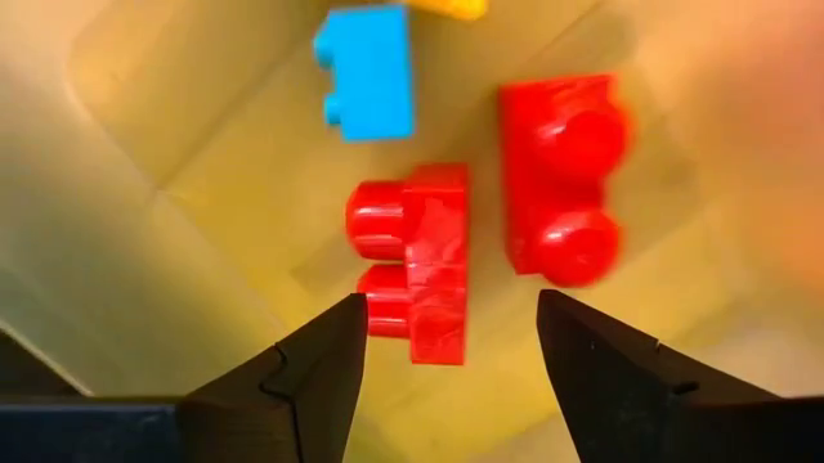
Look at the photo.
Quick check: fingertips to the blue block, along the approach axis, how far?
=> Close to 19mm.
Relative to my gripper, is the blue block on the left or the right?
=> Left.
